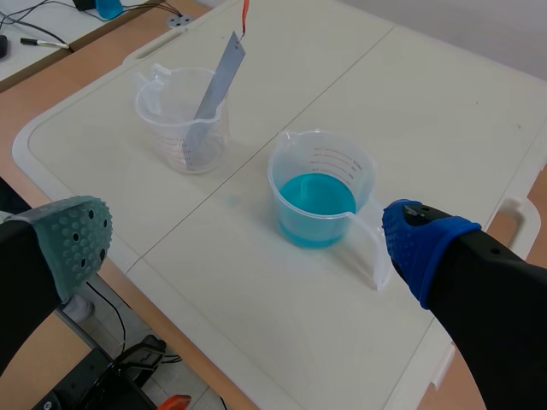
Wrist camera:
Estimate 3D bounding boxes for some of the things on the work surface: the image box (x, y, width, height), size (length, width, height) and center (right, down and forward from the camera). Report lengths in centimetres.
- clear plastic measuring cup: [268, 130, 123, 159], [13.4, 8.7, 8.4], [5.9, -0.1, 31.6] cm
- clear plastic measuring cup: [134, 64, 95, 109], [10.4, 8.4, 8.9], [-9.7, -9.3, 37.3] cm

